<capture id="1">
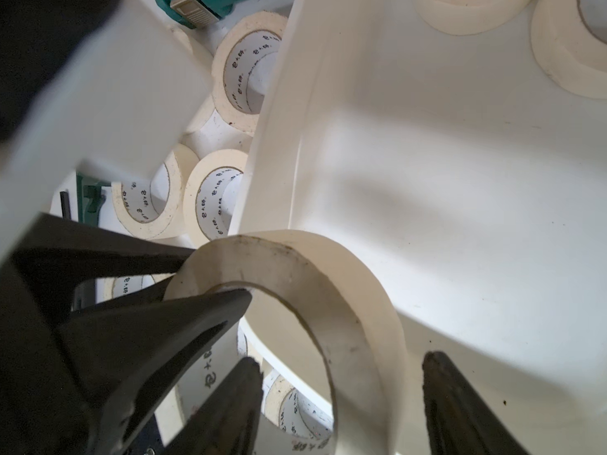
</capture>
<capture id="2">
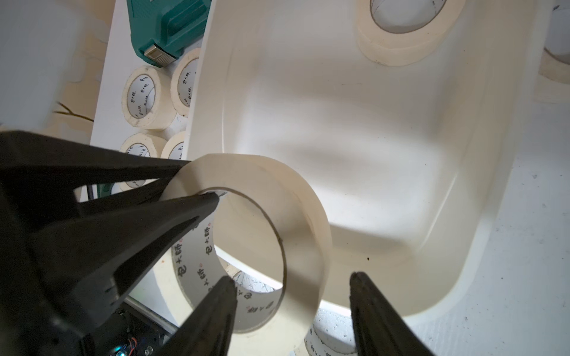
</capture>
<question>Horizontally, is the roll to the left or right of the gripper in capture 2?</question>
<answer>Left</answer>
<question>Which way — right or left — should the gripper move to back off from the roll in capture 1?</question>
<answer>Left</answer>
